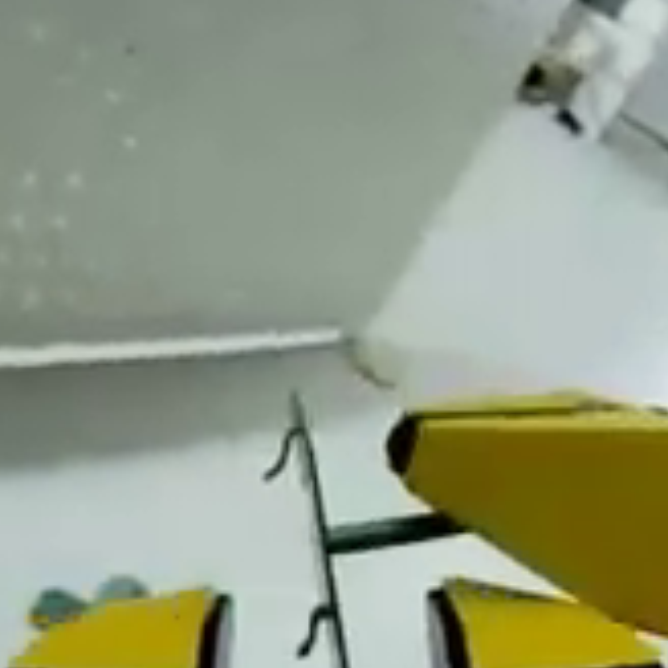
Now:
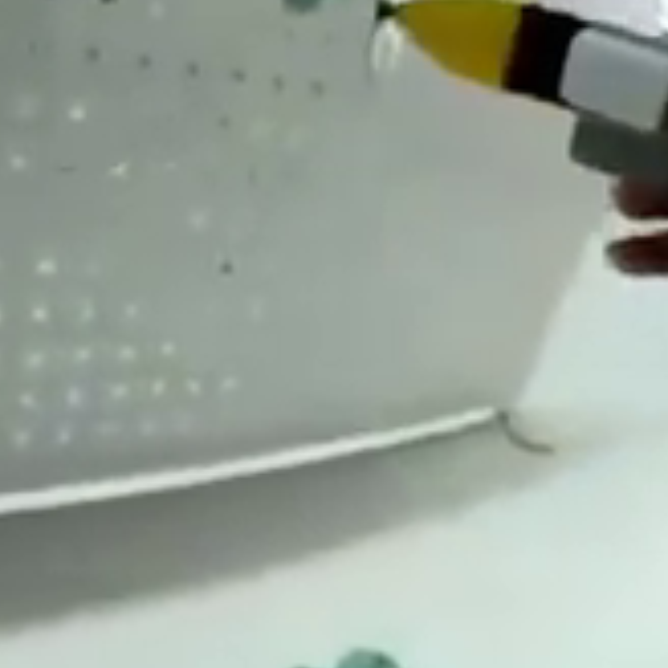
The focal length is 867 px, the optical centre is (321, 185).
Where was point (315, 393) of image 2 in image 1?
[167, 284]
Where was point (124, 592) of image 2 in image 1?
out of view
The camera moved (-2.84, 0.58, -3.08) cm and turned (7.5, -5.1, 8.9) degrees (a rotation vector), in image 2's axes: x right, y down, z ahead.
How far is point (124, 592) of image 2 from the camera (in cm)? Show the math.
In image 1: out of view, so can't triangulate
Depth: about 40.4 cm
